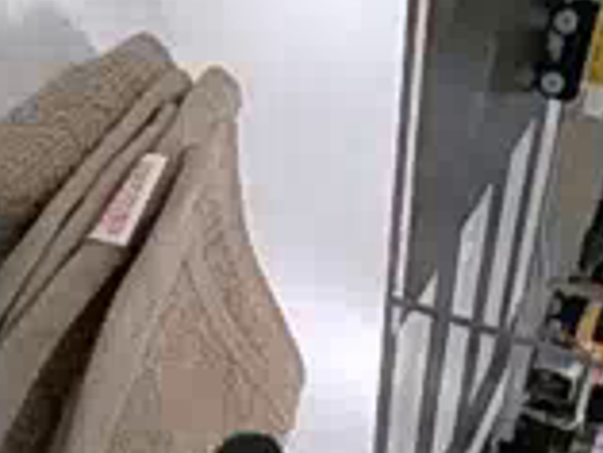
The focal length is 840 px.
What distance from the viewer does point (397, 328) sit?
4.055m

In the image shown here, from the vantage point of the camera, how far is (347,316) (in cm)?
54.2

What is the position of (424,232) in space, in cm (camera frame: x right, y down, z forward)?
(57.6, 3.2, 403.6)

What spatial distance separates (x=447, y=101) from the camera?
12.508ft

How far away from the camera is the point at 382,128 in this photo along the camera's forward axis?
1.631 feet

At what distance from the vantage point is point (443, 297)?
467.8 cm

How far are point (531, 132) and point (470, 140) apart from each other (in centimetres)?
157.2

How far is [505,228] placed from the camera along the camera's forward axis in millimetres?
5801

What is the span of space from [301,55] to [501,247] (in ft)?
18.338

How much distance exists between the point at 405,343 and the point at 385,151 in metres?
3.827

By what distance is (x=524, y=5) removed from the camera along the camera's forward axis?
15.143 feet

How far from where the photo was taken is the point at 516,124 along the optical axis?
208.97 inches

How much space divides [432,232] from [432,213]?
0.442 ft

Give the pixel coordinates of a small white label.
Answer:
[128,201]

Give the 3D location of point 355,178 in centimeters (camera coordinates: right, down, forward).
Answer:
(3.0, -2.7, 48.3)
